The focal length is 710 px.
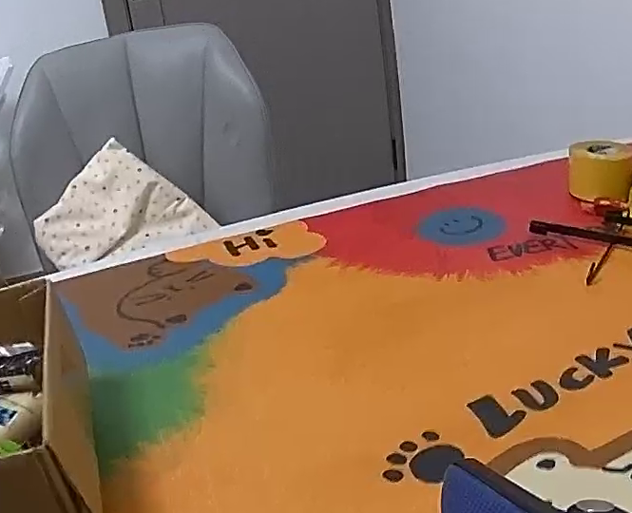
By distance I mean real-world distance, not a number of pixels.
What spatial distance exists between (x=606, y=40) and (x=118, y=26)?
1407 millimetres

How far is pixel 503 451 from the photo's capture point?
445 mm

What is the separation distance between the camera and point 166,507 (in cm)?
42.7

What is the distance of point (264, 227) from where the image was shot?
0.796 metres

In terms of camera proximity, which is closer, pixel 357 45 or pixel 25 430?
pixel 25 430

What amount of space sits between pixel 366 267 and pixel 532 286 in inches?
6.38

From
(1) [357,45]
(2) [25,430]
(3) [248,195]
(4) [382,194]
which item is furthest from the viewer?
(1) [357,45]

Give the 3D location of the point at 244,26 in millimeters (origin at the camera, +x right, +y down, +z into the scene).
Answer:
(-208, -724, 2146)

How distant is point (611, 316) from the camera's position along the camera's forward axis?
56.6 centimetres

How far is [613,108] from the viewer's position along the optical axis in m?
1.308

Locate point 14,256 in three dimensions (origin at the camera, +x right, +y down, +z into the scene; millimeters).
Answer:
(-931, -5, 2073)

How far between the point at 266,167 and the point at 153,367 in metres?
0.723

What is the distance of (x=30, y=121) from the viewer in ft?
3.954

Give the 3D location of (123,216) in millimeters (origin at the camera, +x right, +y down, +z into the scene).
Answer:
(-342, -74, 1236)

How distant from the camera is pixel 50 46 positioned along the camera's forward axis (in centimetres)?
197.6

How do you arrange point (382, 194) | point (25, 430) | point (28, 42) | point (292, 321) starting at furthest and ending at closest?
point (28, 42), point (382, 194), point (292, 321), point (25, 430)

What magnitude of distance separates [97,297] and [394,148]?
1.894 metres

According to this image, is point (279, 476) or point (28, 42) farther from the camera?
point (28, 42)

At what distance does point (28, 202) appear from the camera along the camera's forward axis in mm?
1205

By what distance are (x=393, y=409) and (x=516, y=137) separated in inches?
53.53

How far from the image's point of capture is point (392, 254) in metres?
0.709

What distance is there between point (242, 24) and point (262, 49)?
0.349 ft
